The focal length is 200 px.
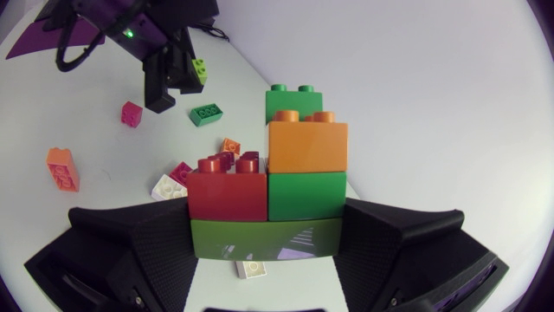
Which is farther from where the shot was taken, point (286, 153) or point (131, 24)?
point (131, 24)

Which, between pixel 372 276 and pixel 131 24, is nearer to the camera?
pixel 372 276

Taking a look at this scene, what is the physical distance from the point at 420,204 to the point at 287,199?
0.600m

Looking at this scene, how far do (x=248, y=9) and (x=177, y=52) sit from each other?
2.467 ft

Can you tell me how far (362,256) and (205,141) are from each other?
0.328m

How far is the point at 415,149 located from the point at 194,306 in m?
0.605

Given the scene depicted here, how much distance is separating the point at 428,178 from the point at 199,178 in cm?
60.8

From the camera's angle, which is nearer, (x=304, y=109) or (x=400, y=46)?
(x=304, y=109)

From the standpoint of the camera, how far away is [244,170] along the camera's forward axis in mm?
81

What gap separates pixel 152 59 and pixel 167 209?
14.9cm

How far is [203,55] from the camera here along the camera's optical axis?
0.570 metres

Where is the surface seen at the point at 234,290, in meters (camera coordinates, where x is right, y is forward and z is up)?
(-0.046, 0.202, -0.188)

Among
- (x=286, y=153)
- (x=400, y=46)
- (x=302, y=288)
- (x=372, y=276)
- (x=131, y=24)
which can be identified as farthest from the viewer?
(x=400, y=46)

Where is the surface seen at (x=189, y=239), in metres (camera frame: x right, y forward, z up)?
(-0.036, 0.077, -0.042)

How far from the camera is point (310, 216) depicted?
80 millimetres

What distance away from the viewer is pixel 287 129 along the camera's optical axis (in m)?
0.080

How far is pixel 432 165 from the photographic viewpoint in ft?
1.371

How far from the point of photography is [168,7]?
0.112 m

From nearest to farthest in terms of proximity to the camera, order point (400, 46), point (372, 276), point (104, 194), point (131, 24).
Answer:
point (372, 276)
point (131, 24)
point (104, 194)
point (400, 46)

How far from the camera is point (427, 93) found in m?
0.400

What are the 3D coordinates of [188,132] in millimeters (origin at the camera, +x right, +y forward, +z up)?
(-147, 336, 25)

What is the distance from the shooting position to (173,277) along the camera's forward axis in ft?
0.191

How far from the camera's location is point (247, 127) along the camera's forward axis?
17.71 inches
